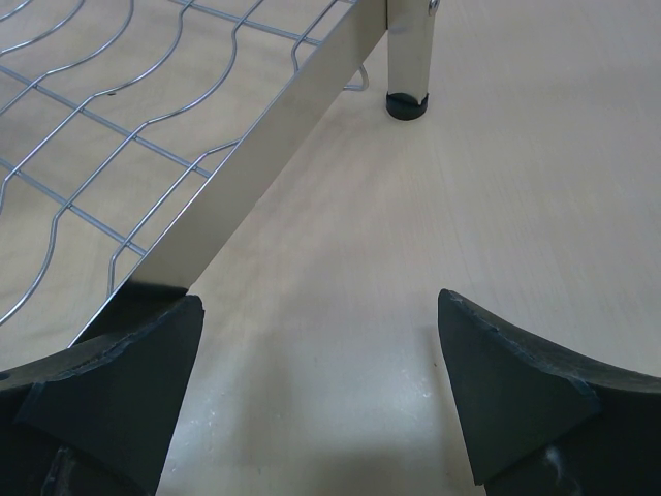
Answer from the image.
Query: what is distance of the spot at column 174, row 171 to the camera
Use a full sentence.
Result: The spot at column 174, row 171 sits 238 millimeters from the camera.
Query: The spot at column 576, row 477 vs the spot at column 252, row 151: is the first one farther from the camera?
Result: no
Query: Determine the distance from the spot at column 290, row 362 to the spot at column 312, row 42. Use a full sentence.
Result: The 3D distance between the spot at column 290, row 362 and the spot at column 312, row 42 comes to 197 millimeters.
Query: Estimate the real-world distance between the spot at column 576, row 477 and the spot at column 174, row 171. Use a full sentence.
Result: Measured in 3D, the distance from the spot at column 576, row 477 to the spot at column 174, row 171 is 233 millimeters.
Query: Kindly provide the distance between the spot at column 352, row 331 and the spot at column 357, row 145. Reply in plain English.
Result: Straight-line distance, the spot at column 352, row 331 to the spot at column 357, row 145: 107 millimeters.
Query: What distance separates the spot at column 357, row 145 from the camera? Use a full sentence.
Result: Along the camera's viewing axis, the spot at column 357, row 145 is 231 millimeters out.
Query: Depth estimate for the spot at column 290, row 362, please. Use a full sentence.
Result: The spot at column 290, row 362 lies at roughly 181 millimeters from the camera.
